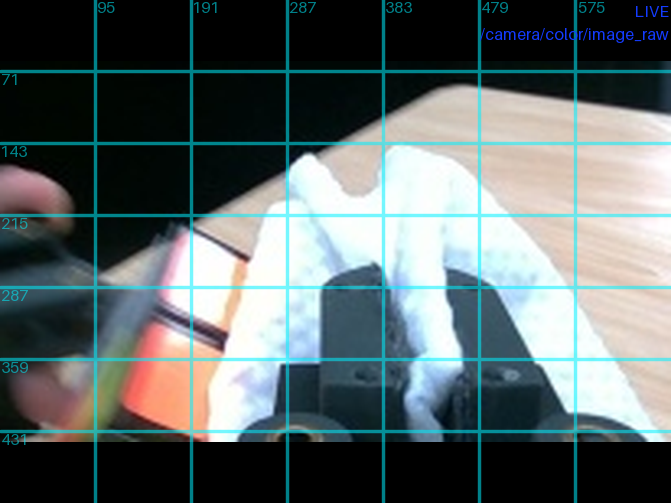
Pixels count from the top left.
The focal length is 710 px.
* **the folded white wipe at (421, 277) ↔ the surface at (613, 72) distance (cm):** 144
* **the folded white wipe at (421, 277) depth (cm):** 9
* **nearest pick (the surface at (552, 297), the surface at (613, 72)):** surface at (552, 297)
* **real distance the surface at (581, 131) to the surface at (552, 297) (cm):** 45
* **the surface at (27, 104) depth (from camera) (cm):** 106
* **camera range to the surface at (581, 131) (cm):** 53
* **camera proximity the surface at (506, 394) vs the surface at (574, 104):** surface at (506, 394)
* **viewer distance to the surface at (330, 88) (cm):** 141
